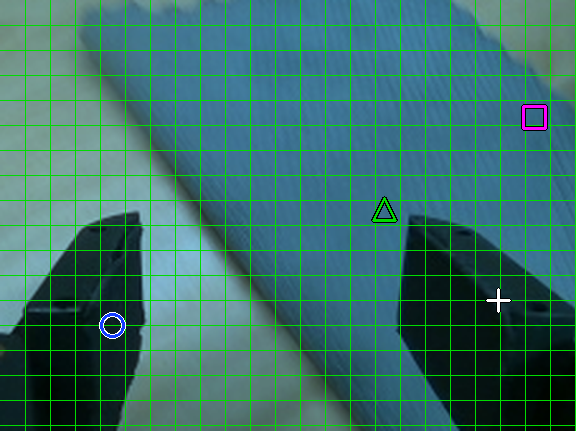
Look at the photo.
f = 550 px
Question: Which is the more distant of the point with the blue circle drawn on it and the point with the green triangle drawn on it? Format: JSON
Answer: {"answer": "point with the green triangle drawn on it"}

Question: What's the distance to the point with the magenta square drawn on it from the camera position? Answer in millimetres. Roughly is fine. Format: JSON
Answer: {"answer_mm": 180}

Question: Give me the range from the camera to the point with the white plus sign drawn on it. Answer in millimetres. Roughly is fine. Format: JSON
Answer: {"answer_mm": 73}

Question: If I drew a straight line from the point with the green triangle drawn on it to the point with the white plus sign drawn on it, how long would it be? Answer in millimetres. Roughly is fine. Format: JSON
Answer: {"answer_mm": 80}

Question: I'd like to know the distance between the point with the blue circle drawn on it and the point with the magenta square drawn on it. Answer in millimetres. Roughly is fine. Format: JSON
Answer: {"answer_mm": 152}

